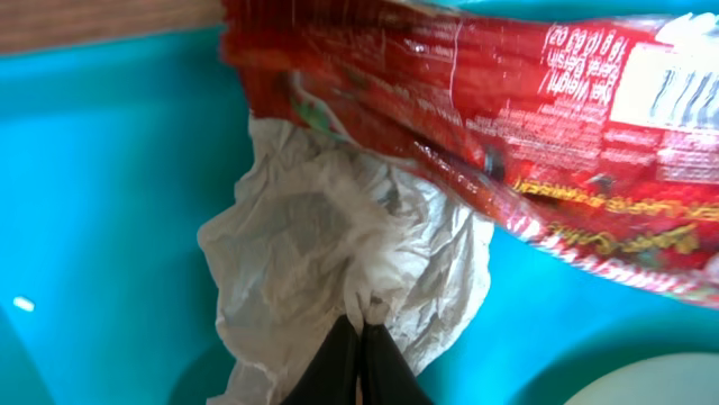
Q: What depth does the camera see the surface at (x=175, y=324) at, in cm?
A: I'd say 12.3 centimeters.
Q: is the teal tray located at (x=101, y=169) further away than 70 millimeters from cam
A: Yes.
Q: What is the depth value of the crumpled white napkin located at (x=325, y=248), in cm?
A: I'd estimate 10.2 centimeters.
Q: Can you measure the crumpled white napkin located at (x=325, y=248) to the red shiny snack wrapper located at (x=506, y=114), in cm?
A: Best guess: 5.8 centimeters.
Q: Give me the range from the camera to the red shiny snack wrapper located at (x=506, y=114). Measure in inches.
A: About 3.4 inches.
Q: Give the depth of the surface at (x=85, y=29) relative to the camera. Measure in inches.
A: 3.7 inches, roughly.
